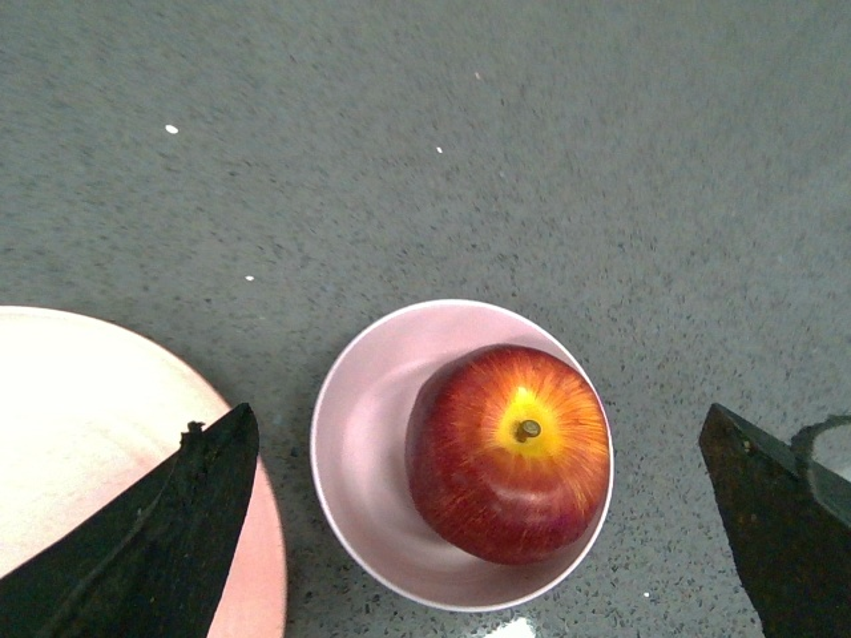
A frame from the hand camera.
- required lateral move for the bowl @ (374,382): left
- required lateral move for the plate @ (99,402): left
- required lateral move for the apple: right
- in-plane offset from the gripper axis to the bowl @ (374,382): 3.3 centimetres left / 7.6 centimetres down
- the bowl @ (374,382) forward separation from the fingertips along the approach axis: 11.8 centimetres
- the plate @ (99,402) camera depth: 22.0 centimetres
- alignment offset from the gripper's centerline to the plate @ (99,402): 14.6 centimetres left / 7.0 centimetres down
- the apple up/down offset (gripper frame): 5.8 centimetres down
